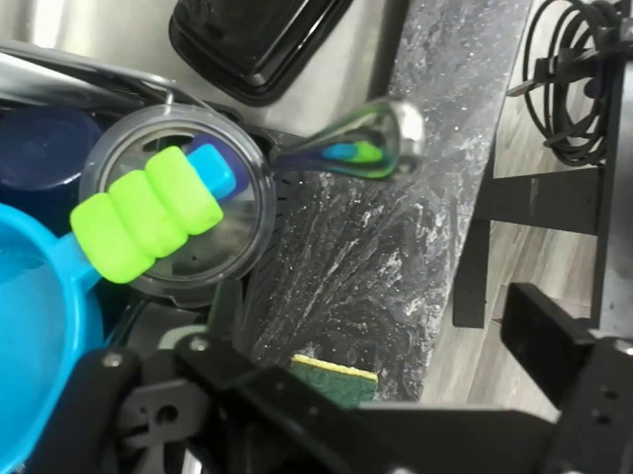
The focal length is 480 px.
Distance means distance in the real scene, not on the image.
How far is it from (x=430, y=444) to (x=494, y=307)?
46.10 inches

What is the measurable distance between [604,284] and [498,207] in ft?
1.822

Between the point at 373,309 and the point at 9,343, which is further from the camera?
the point at 373,309

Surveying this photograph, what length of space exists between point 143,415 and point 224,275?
0.405 ft

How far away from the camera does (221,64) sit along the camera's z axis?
1.653 ft

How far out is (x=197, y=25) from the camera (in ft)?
1.648

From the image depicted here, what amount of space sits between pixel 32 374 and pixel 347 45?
452 millimetres

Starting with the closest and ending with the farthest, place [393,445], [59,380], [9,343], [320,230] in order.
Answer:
[393,445] → [59,380] → [9,343] → [320,230]

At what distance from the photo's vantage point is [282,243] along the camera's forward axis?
394mm

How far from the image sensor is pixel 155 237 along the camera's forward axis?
0.184m

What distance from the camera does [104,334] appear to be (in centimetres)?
20.4

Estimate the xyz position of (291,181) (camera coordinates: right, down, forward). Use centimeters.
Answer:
(-2.0, -4.5, 39.3)

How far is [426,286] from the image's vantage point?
396mm

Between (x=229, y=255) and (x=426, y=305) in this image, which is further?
(x=426, y=305)

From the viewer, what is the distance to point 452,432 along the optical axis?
0.296ft

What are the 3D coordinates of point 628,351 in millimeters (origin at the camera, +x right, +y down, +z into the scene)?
(73, 27, 118)

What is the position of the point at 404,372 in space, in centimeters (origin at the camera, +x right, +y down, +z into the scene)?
(7.2, 11.2, 40.2)

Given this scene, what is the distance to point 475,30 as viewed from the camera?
0.379 m

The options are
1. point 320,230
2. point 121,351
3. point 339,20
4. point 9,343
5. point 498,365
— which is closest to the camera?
point 121,351

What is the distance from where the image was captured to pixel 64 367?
17.2 centimetres

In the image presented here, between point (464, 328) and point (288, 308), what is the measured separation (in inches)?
34.95

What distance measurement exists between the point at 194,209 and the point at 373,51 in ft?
1.327

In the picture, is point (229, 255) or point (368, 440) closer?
point (368, 440)
